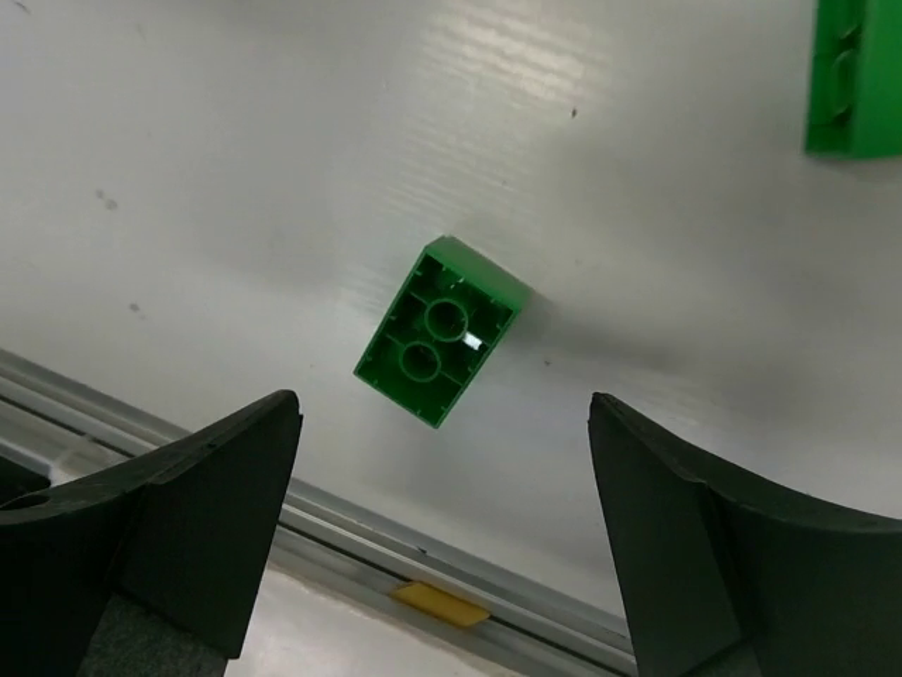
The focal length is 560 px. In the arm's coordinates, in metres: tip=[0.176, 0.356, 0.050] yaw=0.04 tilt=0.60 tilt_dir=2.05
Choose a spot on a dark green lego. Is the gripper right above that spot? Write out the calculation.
Dark green lego: at (856, 69)
Spot straight below the gripper: (458, 382)
Error right in the image ~ 0.085 m
Error up in the image ~ 0.082 m
Image right, in the arm's axes = (cos(yaw), sin(yaw)) = (cos(0.04), sin(0.04)) = (0.999, 0.040)
Image up, in the arm's axes = (-sin(yaw), cos(yaw)) = (-0.040, 0.999)
Move = error right * image right + error up * image up = 0.085 * (0.999, 0.040) + 0.082 * (-0.040, 0.999) = (0.082, 0.085) m
Target = tip + move = (0.176, 0.356) + (0.082, 0.085) = (0.258, 0.441) m
Distance to move = sqrt(0.082**2 + 0.085**2) = 0.118 m
Lined up (within 0.02 m)? 0.118 >= 0.02, so no
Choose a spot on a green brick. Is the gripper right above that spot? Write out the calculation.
Green brick: at (455, 306)
Spot straight below the gripper: (458, 382)
Error right in the image ~ -0.002 m
Error up in the image ~ 0.021 m
Image right, in the arm's axes = (cos(yaw), sin(yaw)) = (cos(0.04), sin(0.04)) = (0.999, 0.040)
Image up, in the arm's axes = (-sin(yaw), cos(yaw)) = (-0.040, 0.999)
Move = error right * image right + error up * image up = -0.002 * (0.999, 0.040) + 0.021 * (-0.040, 0.999) = (-0.003, 0.021) m
Target = tip + move = (0.176, 0.356) + (-0.003, 0.021) = (0.173, 0.377) m
Distance to move = sqrt((-0.003)**2 + 0.021**2) = 0.021 m
Lined up (within 0.02 m)? 0.021 >= 0.02, so no
